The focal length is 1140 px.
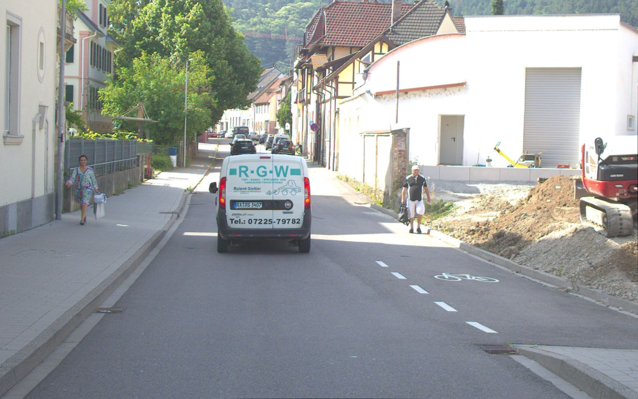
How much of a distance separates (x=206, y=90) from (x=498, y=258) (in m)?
49.8

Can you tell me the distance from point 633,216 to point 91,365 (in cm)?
1166

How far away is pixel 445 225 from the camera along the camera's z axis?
2941 centimetres

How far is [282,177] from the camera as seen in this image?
20.5 meters

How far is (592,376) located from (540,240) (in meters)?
14.0

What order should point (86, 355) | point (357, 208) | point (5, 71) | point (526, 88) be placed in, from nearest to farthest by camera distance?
point (86, 355) < point (5, 71) < point (357, 208) < point (526, 88)

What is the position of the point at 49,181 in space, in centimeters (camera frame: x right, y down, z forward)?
(-586, -31, 2492)

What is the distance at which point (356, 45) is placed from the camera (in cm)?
7419

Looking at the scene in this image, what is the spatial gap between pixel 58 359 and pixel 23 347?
31 cm

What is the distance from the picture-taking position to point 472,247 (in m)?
24.1

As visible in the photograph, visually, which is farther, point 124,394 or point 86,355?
point 86,355

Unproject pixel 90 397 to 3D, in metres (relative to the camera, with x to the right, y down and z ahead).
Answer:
(-1.54, 1.36, 7.76)

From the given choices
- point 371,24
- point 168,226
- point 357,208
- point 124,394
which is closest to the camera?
point 124,394

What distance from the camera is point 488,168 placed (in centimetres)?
3720

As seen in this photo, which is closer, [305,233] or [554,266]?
[554,266]

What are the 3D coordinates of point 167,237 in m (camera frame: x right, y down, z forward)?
(-3.11, 0.87, 23.73)

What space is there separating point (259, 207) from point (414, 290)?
5504 millimetres

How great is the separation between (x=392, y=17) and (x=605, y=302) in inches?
2445

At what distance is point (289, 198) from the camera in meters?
20.5

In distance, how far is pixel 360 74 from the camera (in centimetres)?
7028

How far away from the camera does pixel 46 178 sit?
957 inches

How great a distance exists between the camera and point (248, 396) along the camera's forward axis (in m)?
7.81

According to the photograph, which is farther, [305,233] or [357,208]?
[357,208]
